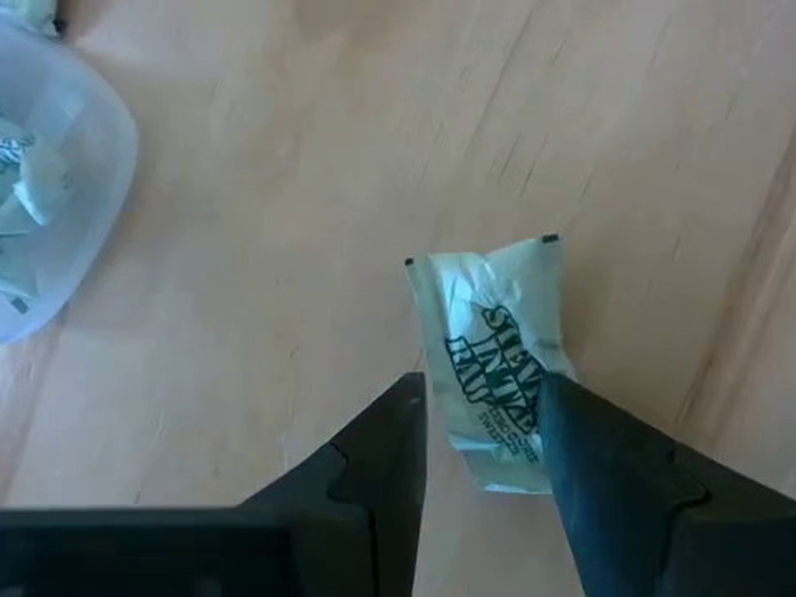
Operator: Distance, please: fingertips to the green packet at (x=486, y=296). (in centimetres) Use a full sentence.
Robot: The green packet at (x=486, y=296) sits 2.2 cm from the gripper's fingertips.
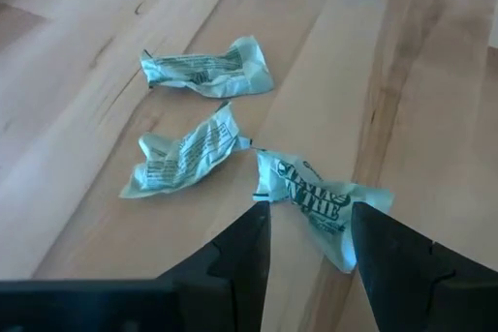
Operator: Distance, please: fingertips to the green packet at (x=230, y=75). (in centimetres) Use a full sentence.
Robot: The green packet at (x=230, y=75) sits 7.6 cm from the gripper's fingertips.
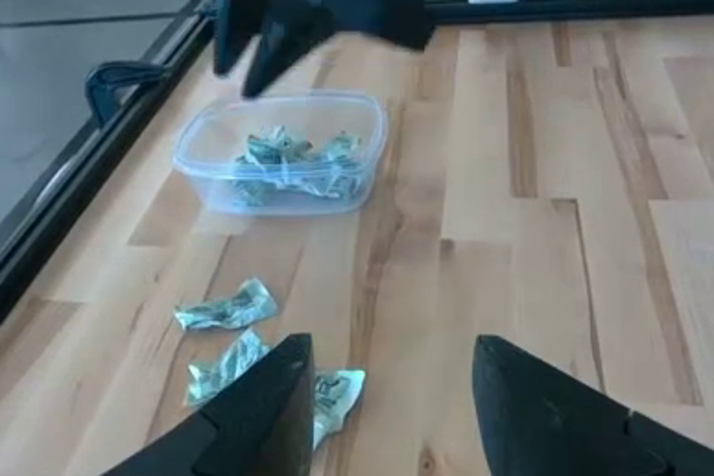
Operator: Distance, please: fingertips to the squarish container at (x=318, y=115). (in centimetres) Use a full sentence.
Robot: The squarish container at (x=318, y=115) sits 40.0 cm from the gripper's fingertips.
